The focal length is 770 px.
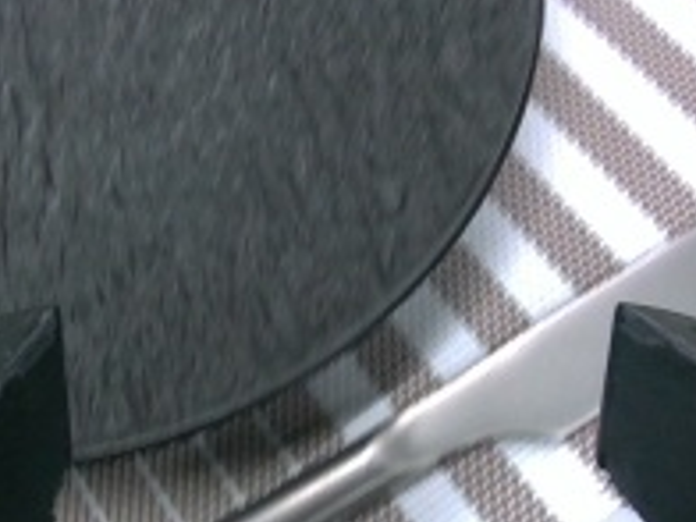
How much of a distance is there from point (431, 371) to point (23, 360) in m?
0.097

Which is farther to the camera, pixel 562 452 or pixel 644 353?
pixel 562 452

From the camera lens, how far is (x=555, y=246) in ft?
0.568

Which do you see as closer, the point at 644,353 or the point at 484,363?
the point at 644,353

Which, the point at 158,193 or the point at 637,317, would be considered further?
the point at 158,193

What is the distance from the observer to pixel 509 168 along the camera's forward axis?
0.181 metres

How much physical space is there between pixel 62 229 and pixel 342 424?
0.072 metres

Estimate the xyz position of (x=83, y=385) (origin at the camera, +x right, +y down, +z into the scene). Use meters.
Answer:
(-0.051, 0.024, 0.144)

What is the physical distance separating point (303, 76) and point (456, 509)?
96 mm

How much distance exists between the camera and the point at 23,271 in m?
0.155

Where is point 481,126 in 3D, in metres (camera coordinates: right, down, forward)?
(0.026, -0.027, 0.157)

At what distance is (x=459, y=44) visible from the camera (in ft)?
0.545

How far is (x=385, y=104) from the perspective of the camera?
0.165m

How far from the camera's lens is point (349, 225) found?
0.155 meters

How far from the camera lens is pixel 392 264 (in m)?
0.149

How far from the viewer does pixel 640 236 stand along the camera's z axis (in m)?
0.174

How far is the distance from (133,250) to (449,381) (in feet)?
0.233

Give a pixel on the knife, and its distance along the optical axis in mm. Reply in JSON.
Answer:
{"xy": [513, 385], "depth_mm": 160}
